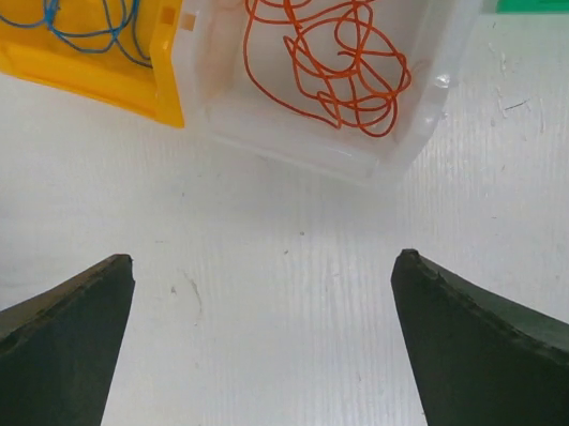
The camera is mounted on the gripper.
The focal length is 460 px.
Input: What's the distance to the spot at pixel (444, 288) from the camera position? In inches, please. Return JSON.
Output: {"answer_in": 4.3}
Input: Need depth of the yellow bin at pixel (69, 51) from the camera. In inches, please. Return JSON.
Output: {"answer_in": 9.7}
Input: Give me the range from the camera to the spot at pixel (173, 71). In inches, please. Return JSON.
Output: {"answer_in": 8.2}
